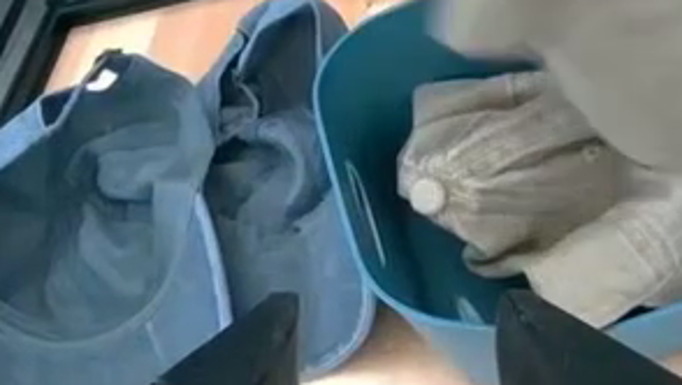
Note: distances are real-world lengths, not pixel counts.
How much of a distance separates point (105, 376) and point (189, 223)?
102mm

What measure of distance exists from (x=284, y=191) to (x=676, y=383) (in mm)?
414

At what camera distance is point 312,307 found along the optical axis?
43.4cm

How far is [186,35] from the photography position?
65.0 cm

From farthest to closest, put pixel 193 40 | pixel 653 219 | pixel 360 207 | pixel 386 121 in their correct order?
pixel 193 40 > pixel 386 121 > pixel 360 207 > pixel 653 219

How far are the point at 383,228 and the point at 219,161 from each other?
0.173 m

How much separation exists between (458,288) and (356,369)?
0.071m

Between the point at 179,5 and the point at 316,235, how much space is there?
1.076ft

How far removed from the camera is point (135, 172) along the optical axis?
19.68 inches

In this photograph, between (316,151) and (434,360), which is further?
(316,151)

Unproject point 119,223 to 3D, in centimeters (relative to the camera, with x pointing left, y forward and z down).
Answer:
(15.0, 50.5, 2.1)

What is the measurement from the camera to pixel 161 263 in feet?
1.546

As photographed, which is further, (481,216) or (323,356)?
(323,356)

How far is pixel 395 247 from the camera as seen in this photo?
1.275ft

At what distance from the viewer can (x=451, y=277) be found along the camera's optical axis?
1.355 feet

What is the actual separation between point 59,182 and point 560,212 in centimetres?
34.9

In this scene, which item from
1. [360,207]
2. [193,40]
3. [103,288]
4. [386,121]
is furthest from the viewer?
[193,40]

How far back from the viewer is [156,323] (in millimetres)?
450

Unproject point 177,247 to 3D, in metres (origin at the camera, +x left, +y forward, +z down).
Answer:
(0.101, 0.463, 0.034)

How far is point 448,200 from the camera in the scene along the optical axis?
303 mm

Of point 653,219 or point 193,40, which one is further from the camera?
point 193,40

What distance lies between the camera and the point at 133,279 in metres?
0.479

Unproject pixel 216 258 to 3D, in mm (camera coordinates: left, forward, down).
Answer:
(73, 437, 39)
